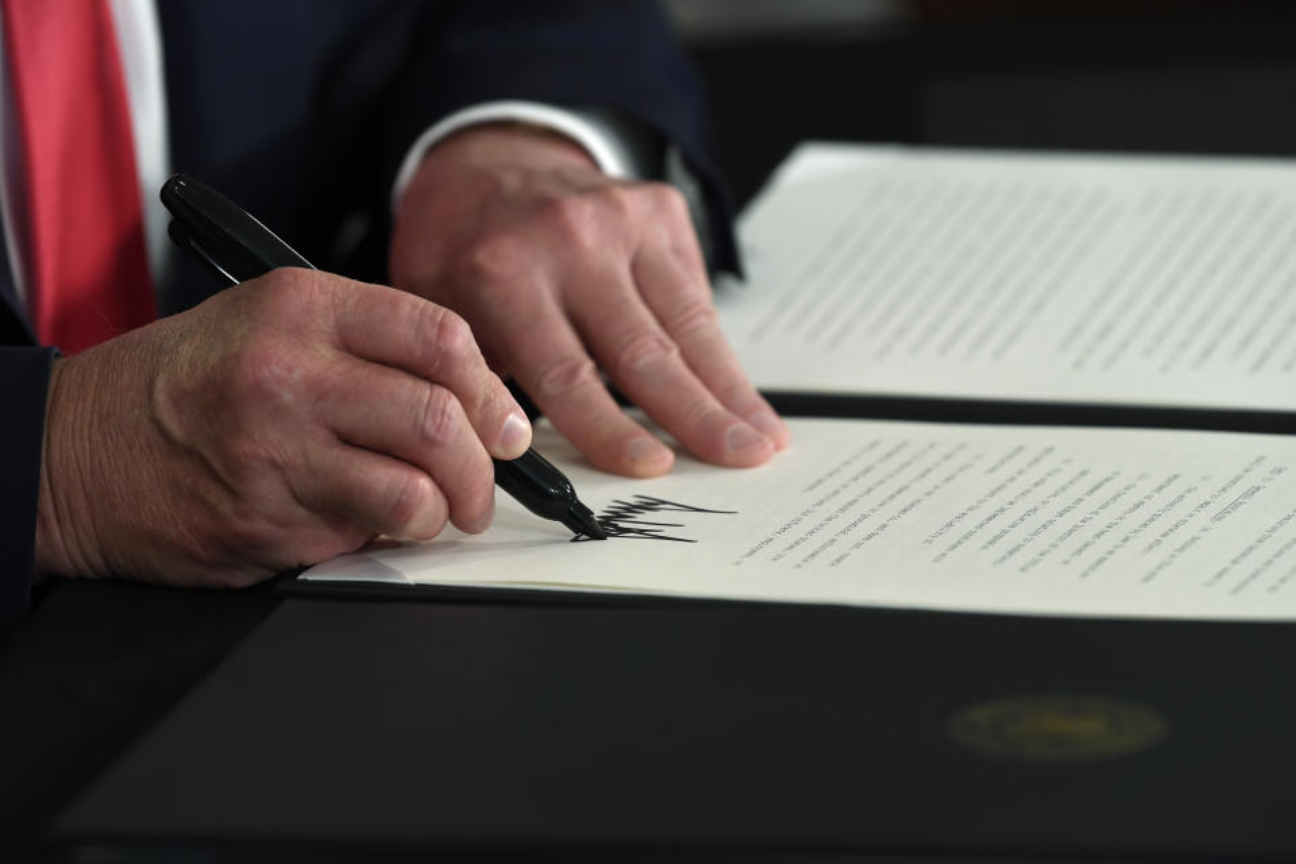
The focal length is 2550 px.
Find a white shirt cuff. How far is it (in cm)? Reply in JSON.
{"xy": [535, 116], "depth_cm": 89.5}
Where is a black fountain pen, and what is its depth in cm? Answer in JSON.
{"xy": [267, 251], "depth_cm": 68.4}
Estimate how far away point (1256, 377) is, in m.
0.779
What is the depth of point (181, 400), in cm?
65.8
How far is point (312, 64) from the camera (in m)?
0.973
